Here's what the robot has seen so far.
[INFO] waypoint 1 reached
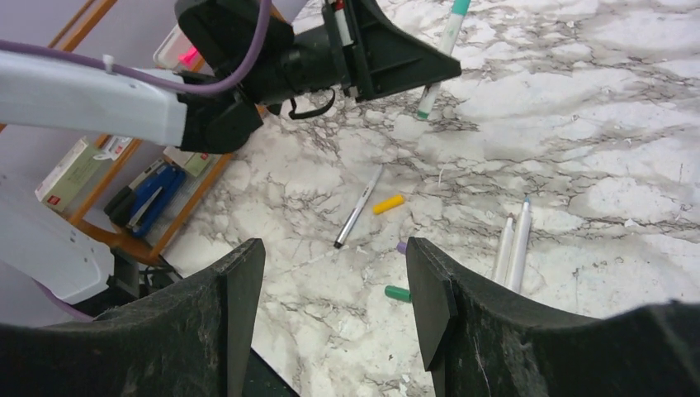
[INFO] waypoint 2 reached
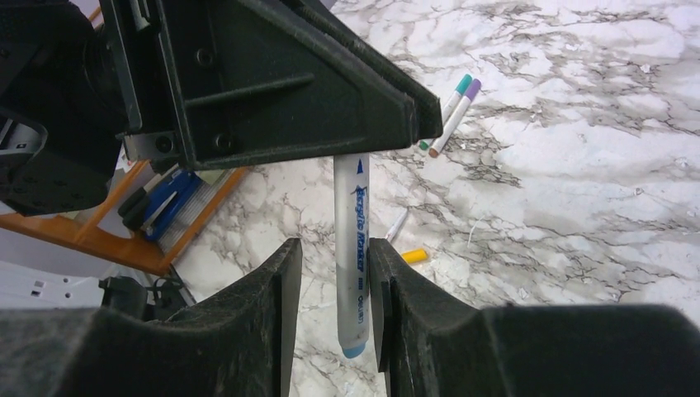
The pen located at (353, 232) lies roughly 1.9 centimeters from the fingertips.
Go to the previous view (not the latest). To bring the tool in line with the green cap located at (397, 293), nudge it right.
